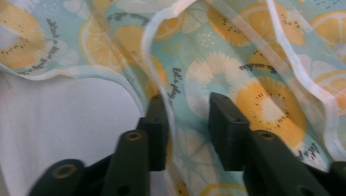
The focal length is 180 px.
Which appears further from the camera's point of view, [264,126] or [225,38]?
[225,38]

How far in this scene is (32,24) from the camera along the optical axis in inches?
4.74

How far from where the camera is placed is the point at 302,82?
0.090 meters

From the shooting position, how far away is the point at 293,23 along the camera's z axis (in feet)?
0.390

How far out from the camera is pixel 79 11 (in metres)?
0.124

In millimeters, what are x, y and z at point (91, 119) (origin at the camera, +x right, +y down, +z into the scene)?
(-52, 13, 113)

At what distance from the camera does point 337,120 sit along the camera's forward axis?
0.327 ft

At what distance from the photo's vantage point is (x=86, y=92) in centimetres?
12.0

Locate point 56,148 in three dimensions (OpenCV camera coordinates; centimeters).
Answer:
(-7.1, 3.1, 10.8)

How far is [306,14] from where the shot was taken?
0.122m

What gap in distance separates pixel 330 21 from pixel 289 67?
59mm

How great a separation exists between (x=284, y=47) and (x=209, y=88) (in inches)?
1.87

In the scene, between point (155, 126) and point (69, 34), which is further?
point (69, 34)

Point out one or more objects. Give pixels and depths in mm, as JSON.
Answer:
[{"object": "tote bag", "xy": [253, 61], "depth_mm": 118}]

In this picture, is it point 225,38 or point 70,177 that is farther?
point 225,38

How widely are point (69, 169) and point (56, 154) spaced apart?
64 mm

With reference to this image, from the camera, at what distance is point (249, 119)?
3.83 inches

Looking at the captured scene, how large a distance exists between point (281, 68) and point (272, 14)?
37 mm
